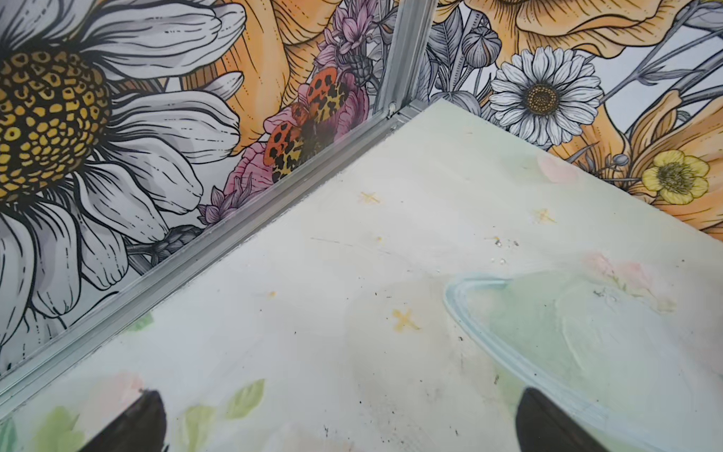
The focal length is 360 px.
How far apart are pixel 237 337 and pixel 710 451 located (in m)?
0.356

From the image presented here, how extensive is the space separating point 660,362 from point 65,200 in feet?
1.589

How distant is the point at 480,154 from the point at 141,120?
38.5 centimetres

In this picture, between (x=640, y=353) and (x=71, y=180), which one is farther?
(x=640, y=353)

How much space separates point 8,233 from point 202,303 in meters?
0.131

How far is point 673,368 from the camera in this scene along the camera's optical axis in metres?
0.317

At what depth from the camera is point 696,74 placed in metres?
0.372

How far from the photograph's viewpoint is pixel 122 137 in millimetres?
253

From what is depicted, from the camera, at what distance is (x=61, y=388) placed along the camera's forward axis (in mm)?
234

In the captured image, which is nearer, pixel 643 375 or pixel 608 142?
pixel 643 375

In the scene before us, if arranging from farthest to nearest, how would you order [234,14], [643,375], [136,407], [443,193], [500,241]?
[443,193]
[500,241]
[643,375]
[234,14]
[136,407]

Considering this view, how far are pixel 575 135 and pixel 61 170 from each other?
53.7cm

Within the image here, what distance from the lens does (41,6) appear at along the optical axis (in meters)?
0.179

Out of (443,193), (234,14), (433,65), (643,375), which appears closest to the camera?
(234,14)

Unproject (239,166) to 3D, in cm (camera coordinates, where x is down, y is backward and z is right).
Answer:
(-6.0, -37.3, -13.1)

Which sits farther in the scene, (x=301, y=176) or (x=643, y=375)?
(x=301, y=176)

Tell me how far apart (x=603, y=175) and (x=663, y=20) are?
0.170m

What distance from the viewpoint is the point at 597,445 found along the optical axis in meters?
0.071

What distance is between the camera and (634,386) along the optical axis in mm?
301

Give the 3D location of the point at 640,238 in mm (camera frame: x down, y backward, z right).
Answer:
(12, -413, 309)

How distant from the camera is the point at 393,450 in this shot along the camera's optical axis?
244 mm

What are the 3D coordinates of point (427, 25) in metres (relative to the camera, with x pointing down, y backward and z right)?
(-0.264, -0.497, 0.092)

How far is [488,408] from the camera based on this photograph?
27.2cm
